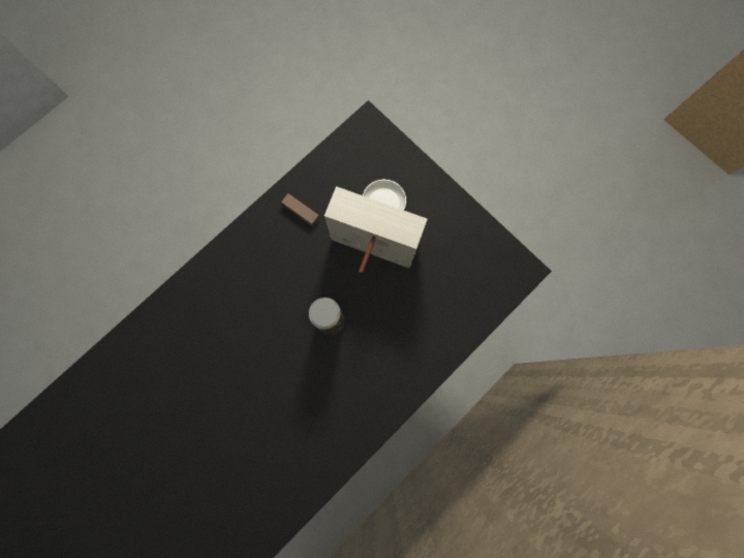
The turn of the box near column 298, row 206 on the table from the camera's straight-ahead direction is 54 deg.
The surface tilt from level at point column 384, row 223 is 0 deg.
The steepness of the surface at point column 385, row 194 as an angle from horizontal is 1 deg.
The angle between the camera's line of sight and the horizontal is 79 deg.
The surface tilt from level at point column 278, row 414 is 0 deg.
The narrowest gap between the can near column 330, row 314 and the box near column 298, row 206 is 16.8 cm.
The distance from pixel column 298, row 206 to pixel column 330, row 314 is 26.8 cm.
